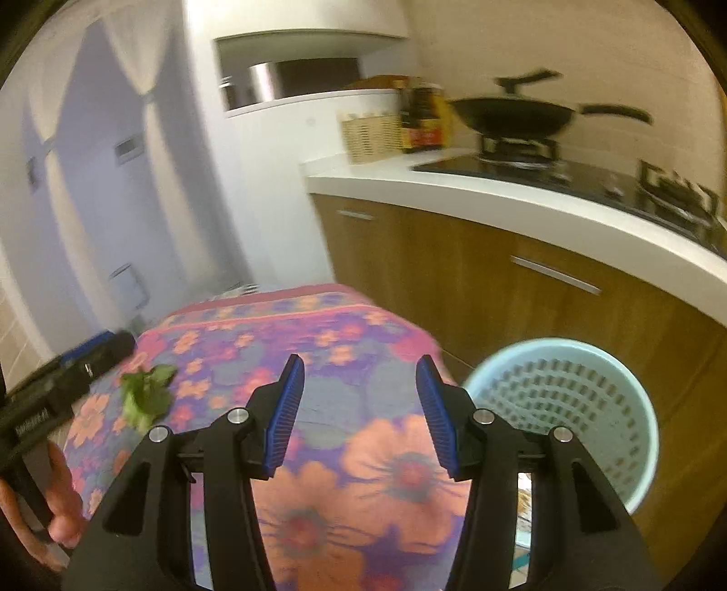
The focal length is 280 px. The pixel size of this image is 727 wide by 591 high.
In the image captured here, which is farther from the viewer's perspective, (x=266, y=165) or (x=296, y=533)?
(x=266, y=165)

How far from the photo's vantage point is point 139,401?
23.6 centimetres

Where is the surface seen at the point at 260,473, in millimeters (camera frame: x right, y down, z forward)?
(-27, 48, 61)

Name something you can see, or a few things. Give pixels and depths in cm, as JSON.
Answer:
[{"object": "wicker box", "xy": [370, 134], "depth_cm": 73.7}, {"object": "pale blue perforated basket", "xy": [567, 390], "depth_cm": 31.3}, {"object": "flowered tablecloth", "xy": [317, 345], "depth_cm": 31.2}, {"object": "black wok", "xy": [513, 116], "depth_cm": 41.7}, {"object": "white counter", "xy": [500, 195], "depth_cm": 33.5}, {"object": "green leafy scrap", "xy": [145, 395], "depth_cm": 24.4}]

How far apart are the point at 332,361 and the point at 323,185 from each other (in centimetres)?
55.6

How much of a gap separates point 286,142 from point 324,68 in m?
0.616

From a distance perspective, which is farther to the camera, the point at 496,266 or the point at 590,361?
the point at 496,266

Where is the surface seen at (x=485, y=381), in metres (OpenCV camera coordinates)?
(0.145, 0.102, 0.298)

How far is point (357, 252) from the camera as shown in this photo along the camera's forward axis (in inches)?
29.35

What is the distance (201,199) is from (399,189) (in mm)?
785

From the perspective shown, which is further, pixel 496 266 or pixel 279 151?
pixel 279 151

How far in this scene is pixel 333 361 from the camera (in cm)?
28.6

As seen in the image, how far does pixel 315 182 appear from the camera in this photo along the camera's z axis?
725 mm

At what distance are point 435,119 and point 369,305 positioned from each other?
0.820 metres

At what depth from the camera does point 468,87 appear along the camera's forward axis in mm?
732

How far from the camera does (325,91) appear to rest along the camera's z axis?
980 mm

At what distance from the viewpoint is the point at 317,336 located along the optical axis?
325mm

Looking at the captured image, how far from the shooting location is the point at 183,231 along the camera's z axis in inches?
33.83
